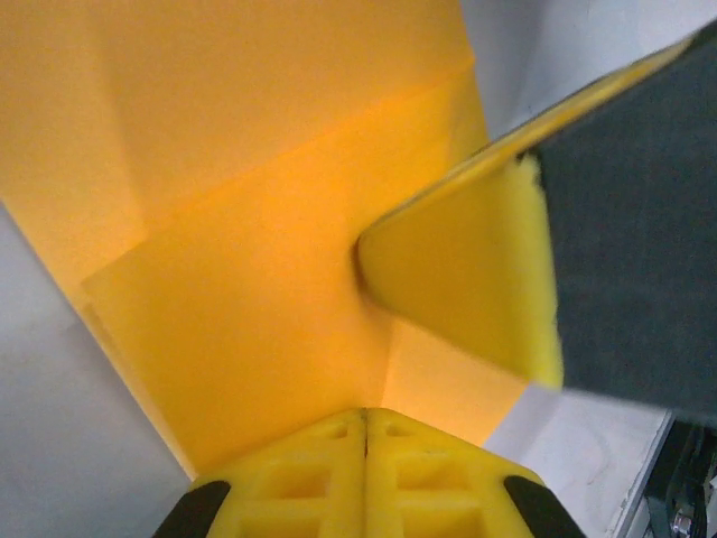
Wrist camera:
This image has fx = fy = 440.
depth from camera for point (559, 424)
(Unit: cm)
16.1
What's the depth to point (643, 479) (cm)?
23.3
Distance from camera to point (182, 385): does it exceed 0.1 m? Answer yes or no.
No
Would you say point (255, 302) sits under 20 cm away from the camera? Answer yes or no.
Yes
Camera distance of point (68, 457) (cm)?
6.1
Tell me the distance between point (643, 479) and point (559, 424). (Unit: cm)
12.1
